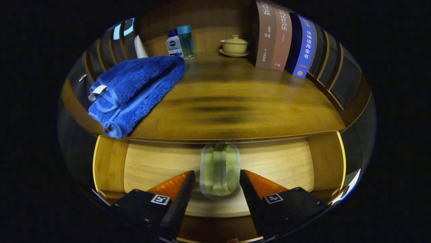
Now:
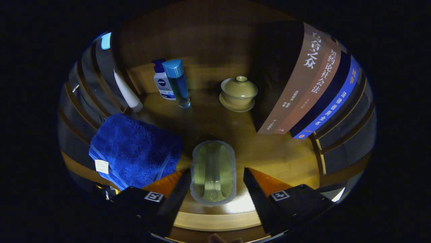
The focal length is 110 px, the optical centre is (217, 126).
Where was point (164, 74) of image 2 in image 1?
[175, 37]
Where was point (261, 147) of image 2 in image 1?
[262, 76]
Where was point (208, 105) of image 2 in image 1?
[211, 58]
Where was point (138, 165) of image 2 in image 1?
[141, 72]
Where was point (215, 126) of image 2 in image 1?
[217, 65]
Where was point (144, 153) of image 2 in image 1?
[151, 65]
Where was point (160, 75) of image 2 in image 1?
[171, 38]
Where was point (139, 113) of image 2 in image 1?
hidden
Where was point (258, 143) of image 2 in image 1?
[259, 73]
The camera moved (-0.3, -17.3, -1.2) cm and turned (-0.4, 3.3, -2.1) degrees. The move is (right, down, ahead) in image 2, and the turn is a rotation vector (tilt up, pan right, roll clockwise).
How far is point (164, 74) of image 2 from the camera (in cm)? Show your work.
Match in image 1: (175, 37)
Lens distortion: too large to triangulate
Estimated depth ≈ 20.3 cm
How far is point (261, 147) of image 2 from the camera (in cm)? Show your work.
Match in image 1: (262, 76)
Lens distortion: too large to triangulate
Estimated depth ≈ 21.9 cm
